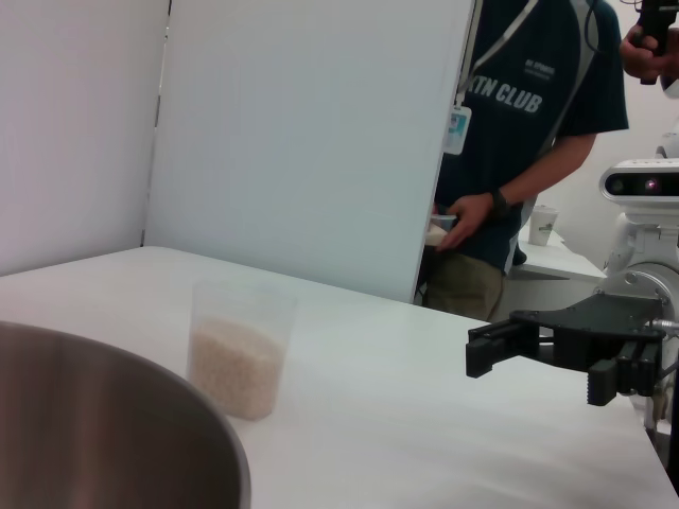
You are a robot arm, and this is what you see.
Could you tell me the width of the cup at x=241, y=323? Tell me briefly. 0.060 m or so.
